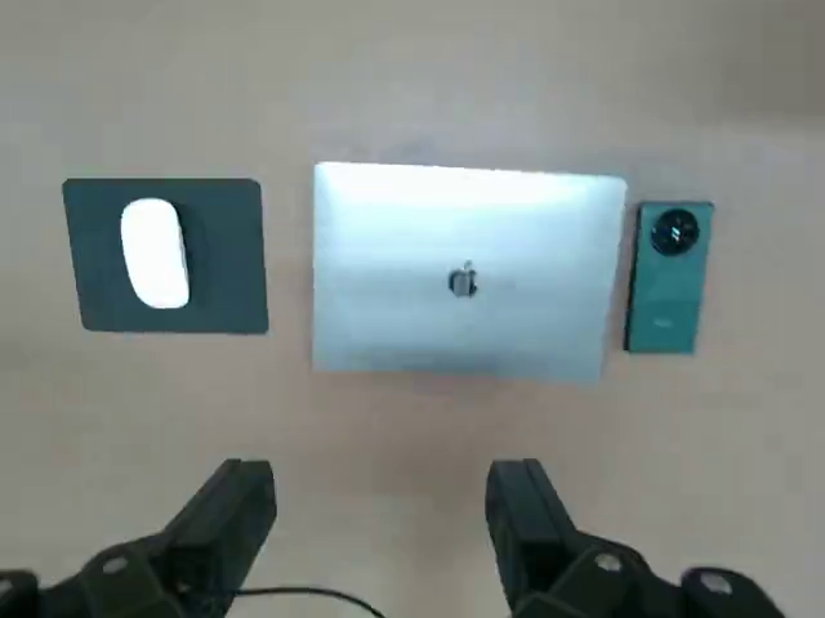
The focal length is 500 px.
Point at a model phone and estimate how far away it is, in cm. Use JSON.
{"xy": [668, 277], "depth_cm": 50.2}
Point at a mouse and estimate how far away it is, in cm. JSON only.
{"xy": [156, 251], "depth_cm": 50.6}
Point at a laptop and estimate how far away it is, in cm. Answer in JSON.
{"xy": [464, 290], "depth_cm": 51.1}
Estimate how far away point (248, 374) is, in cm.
55.0
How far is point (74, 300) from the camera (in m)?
0.537
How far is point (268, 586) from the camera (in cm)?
61.6
